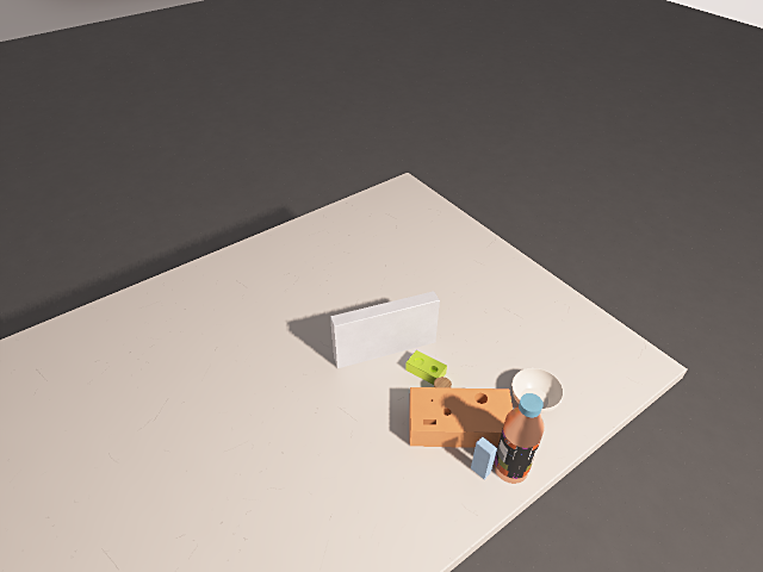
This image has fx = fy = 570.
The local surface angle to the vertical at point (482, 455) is 1 degree.
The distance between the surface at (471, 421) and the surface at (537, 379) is 17 cm.
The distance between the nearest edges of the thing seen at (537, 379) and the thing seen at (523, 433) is 7 cm.
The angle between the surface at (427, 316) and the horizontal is 90 degrees.
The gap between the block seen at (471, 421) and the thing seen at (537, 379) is 1 cm.
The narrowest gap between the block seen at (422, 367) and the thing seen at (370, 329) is 2 cm.
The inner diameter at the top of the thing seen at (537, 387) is 8 cm.
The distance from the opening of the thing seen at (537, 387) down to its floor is 3 cm.
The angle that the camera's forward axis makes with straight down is 46 degrees.
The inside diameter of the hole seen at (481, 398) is 2 cm.
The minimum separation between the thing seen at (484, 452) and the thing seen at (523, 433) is 1 cm.
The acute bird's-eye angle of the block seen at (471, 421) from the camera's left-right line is 1 degree.
